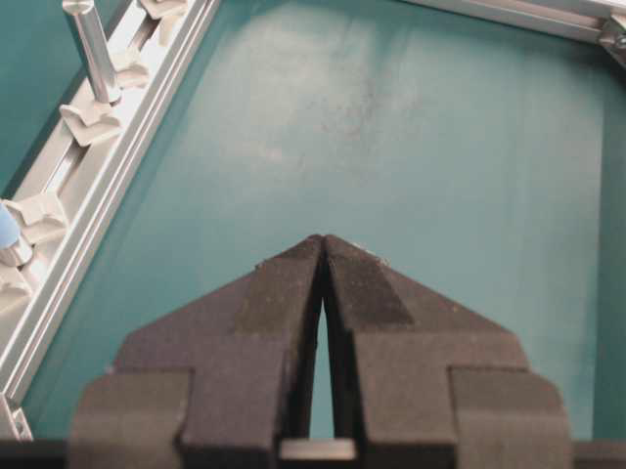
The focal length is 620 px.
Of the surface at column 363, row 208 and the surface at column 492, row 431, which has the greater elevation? surface at column 492, row 431
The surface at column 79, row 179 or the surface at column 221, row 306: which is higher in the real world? surface at column 221, row 306
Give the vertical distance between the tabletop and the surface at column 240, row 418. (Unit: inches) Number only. 7
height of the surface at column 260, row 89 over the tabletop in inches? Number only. 0
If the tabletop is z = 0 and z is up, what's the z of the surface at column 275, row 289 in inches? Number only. 6
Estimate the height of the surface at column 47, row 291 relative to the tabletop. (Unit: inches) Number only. 1
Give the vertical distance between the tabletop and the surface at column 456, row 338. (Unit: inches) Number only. 7
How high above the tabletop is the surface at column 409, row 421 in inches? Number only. 7
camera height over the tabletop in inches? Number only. 10
